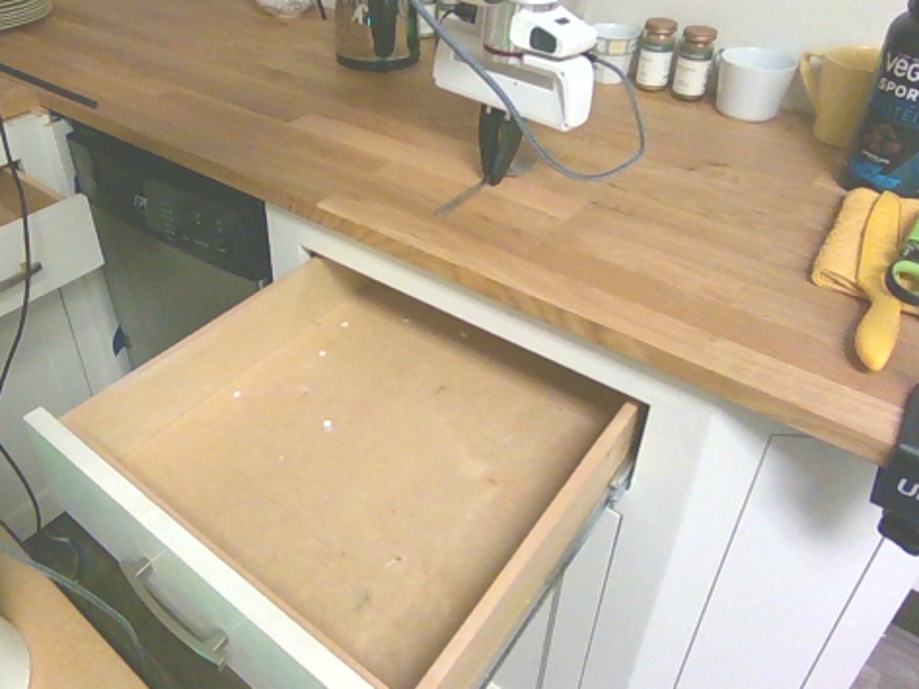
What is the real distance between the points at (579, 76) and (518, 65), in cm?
7.2
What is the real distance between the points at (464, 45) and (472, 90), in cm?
5.1
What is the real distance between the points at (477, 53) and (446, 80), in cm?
5.7
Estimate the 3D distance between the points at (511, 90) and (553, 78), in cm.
5.8
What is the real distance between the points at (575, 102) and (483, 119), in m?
0.130
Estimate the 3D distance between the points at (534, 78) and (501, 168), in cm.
12.1
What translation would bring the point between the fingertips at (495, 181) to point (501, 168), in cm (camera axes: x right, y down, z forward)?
0.3, -1.4, -2.6
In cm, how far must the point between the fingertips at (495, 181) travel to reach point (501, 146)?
5.4
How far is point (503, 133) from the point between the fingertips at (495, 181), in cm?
7.0
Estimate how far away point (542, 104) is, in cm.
80.6
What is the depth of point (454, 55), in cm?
87.8
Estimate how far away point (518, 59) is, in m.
0.808
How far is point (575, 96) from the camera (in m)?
0.775
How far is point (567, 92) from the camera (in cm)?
77.4
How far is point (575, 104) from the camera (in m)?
0.780
